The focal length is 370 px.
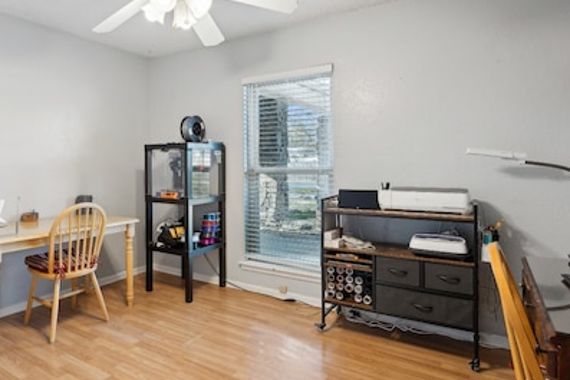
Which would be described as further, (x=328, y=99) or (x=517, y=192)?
(x=328, y=99)

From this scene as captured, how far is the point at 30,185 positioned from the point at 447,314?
10.7 feet

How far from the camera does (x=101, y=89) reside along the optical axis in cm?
345

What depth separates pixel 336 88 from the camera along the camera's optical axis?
3096mm

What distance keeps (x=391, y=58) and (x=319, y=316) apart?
6.83 ft

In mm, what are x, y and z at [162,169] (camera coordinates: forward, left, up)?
(3453, 1200, 200)

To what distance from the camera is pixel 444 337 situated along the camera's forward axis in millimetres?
2828

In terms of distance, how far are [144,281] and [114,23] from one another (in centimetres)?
265

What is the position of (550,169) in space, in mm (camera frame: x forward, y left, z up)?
(2556, -1593, 139)

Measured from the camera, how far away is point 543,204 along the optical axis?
2.59 meters

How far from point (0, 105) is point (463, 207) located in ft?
11.2

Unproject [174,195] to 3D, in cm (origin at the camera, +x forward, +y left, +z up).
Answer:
(333, 104, -5)

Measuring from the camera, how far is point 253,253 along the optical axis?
3.59 metres

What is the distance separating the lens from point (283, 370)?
228 centimetres

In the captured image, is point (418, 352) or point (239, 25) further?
point (239, 25)

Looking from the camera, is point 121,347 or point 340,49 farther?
point 340,49

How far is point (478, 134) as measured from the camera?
106 inches

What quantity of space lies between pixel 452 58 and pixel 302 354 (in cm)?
225

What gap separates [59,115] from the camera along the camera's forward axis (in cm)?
308

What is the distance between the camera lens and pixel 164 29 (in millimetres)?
3129

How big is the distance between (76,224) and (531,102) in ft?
10.5
